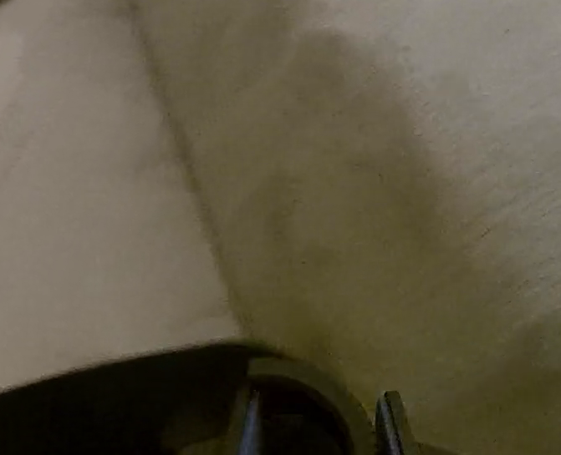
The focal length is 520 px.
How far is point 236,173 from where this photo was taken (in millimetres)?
322

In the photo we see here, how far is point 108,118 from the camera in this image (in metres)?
0.725

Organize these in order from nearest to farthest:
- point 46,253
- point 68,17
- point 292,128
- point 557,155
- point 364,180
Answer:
point 557,155, point 364,180, point 292,128, point 46,253, point 68,17

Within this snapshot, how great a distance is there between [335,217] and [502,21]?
9.5 centimetres

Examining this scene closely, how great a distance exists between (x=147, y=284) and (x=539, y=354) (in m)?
0.505

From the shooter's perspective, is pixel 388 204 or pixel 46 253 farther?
pixel 46 253

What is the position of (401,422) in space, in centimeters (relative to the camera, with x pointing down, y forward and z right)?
(4.0, 9.8, 2.4)

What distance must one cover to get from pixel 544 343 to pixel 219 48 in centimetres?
26.9

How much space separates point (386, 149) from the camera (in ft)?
0.536

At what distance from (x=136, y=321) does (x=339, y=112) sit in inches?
16.80

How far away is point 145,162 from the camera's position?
0.671 meters

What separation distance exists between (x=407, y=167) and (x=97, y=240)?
52.2 centimetres

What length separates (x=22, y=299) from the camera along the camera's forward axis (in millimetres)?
562

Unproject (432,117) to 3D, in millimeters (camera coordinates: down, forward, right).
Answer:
(-34, 151, 46)

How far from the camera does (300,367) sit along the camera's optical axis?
0.109 metres

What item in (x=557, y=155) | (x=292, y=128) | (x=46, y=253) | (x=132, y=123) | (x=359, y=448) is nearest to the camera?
(x=359, y=448)

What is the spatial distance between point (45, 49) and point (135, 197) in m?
0.436

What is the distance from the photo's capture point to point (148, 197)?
638 mm

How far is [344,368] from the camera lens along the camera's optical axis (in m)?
0.211

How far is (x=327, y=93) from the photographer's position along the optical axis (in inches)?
7.57

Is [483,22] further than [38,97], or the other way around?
[38,97]

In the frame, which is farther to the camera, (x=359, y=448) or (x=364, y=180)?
(x=364, y=180)

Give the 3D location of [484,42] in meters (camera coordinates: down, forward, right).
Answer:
(-0.062, 0.152, 0.065)
